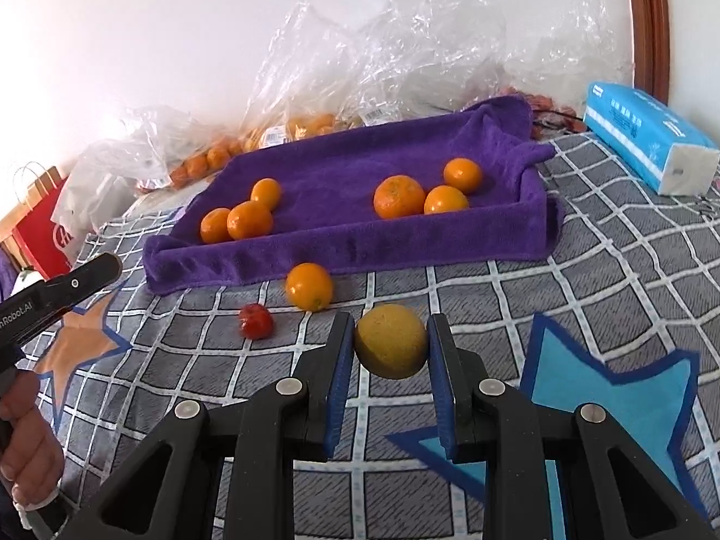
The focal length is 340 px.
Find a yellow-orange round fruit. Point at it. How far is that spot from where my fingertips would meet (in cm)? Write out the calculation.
Where the fingertips would meet: at (392, 330), depth ≈ 12.9 cm
Yellow-orange round fruit: at (464, 174), depth ≈ 28.0 cm
Forward = object depth - fingertip depth = 28.0 - 12.9 = 15.1 cm
Right of the fingertips ≈ 6.2 cm
Down from the fingertips ≈ -9.0 cm
Distance = √(forward² + right² + down²) = √(15.1² + 6.2² + (-9.0)²) = 18.6 cm
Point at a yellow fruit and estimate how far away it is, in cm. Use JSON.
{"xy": [391, 344], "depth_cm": 10.2}
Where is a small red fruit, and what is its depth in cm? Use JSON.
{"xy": [254, 320], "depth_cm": 20.4}
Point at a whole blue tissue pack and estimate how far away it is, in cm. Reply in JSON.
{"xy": [674, 157], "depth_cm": 20.6}
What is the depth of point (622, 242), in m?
0.203
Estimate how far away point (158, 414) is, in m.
0.157
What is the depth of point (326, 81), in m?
0.454
